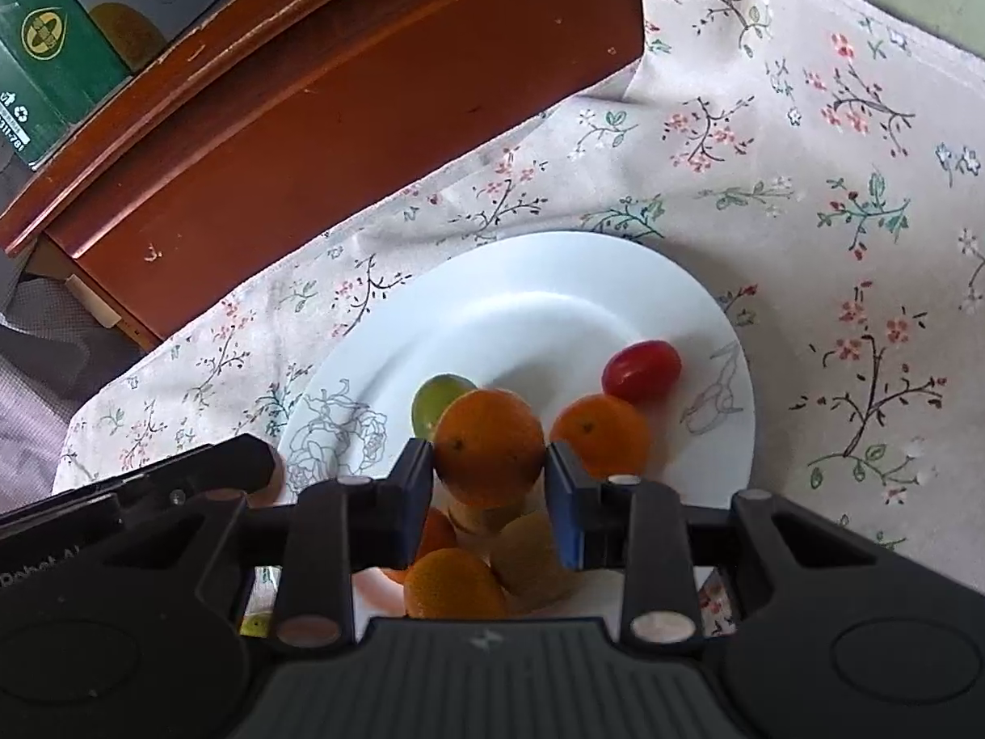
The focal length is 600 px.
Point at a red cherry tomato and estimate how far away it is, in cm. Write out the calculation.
Position in the image: (641, 369)
Opposite edges: (612, 358), (676, 384)
Apparent size = sqrt((676 - 612)**2 + (384 - 358)**2) = 69 px
True size ~ 2.3 cm
Depth = focal length * true size / apparent size = 600 * 2.3 / 69 = 20.0 cm
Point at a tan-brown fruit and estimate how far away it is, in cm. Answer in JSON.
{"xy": [532, 558], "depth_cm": 16.7}
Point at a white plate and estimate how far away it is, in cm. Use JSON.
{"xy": [534, 286], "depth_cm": 26.3}
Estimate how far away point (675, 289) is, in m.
0.22
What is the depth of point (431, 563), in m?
0.17
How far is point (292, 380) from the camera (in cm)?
31.8
